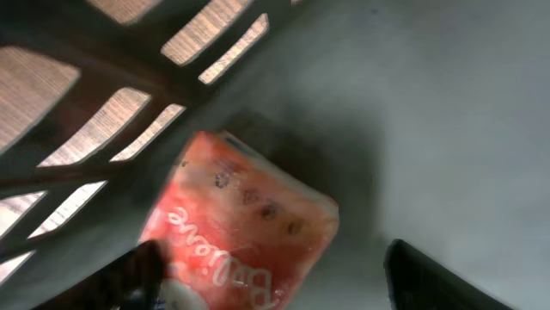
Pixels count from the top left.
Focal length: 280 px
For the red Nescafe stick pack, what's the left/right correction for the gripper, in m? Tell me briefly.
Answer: From here, 0.008 m to the left.
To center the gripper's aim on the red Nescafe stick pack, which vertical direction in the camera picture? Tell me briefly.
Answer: I'd say up.
